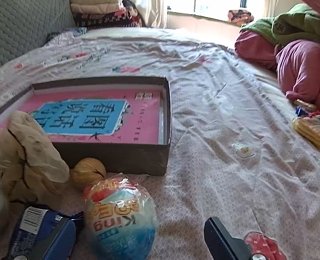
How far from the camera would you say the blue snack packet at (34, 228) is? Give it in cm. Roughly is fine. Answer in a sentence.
The blue snack packet at (34, 228) lies at roughly 11 centimetres from the camera.
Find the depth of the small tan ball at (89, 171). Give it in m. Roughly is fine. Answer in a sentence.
Relative to the camera, the small tan ball at (89, 171) sits at a depth of 0.16 metres.
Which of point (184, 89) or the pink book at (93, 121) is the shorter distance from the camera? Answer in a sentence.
When point (184, 89) and the pink book at (93, 121) are compared by distance to the camera, the closer is the pink book at (93, 121).
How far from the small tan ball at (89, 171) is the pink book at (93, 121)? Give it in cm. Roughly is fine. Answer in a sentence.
The pink book at (93, 121) and the small tan ball at (89, 171) are 12 centimetres apart.
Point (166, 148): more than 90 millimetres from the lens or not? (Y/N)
Y
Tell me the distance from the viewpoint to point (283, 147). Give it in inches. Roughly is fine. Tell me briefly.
Point (283, 147) lies at roughly 10 inches from the camera.
